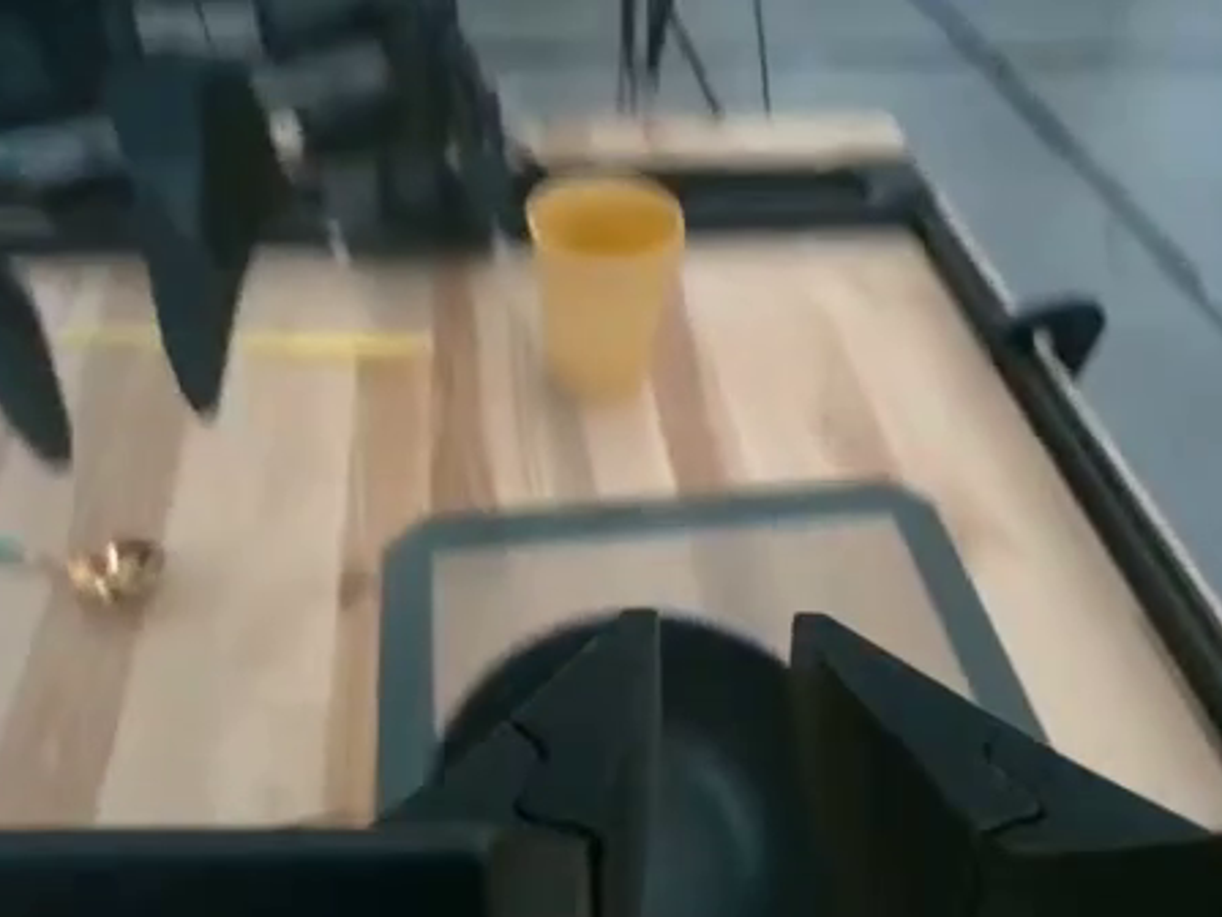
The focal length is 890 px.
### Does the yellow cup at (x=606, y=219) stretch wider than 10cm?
no

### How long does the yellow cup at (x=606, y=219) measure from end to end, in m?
0.121m

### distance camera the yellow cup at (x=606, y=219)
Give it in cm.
47.5cm

